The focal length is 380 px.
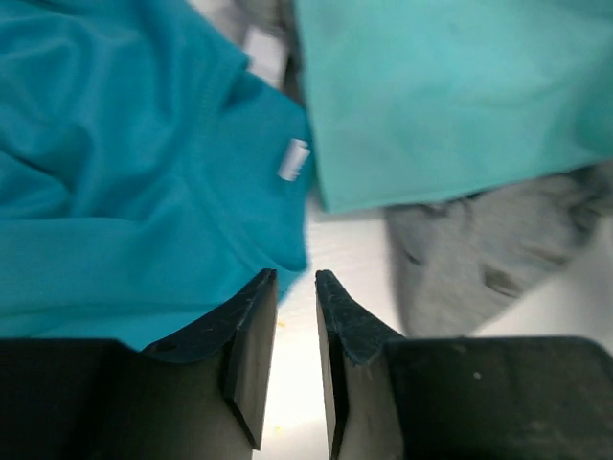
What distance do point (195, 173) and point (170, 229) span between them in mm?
43

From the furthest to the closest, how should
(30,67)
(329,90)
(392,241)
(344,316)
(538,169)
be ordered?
(538,169) → (392,241) → (329,90) → (30,67) → (344,316)

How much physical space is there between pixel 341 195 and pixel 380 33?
0.14 m

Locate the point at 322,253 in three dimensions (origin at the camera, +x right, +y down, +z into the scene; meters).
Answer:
(0.010, 0.014, 0.283)

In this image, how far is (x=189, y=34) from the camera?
217 mm

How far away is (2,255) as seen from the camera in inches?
6.50

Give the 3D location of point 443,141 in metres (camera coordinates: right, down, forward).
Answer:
(0.110, -0.077, 0.304)

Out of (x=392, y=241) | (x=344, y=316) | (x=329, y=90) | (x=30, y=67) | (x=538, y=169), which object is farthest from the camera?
(x=538, y=169)

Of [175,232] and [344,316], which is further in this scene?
[175,232]

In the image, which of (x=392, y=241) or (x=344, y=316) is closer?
(x=344, y=316)

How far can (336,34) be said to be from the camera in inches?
10.65

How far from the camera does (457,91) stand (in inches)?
12.73

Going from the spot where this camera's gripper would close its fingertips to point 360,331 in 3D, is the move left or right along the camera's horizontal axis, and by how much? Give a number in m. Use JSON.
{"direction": "right", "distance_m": 0.017}

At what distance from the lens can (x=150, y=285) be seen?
204 millimetres

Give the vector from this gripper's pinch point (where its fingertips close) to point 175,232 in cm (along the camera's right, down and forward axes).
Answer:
(-7.1, -1.8, 6.6)

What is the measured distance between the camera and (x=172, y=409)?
0.05 metres

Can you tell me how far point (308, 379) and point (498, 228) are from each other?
0.21 m

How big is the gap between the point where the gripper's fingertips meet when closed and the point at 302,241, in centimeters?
12.4

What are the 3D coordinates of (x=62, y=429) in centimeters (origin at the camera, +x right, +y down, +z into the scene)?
(-2.1, 1.6, 3.1)

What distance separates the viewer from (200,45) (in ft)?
0.72

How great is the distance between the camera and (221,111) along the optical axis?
9.34 inches

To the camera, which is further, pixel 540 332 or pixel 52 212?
pixel 540 332

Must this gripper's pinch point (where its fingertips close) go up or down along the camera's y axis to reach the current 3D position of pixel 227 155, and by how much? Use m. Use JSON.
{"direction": "up", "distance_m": 0.069}

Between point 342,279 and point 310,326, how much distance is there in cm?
4.3

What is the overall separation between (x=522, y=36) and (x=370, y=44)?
6.08 inches

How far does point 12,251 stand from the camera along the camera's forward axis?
0.17m

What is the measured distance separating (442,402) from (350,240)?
264 millimetres
